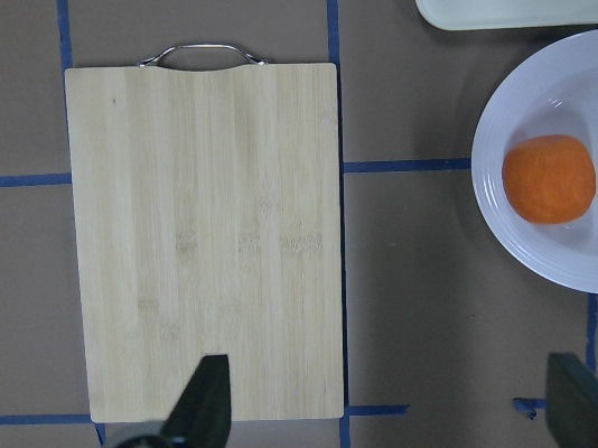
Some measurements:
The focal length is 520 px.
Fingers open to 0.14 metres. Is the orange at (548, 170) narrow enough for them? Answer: Yes.
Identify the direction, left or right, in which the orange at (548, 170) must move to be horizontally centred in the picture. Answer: left
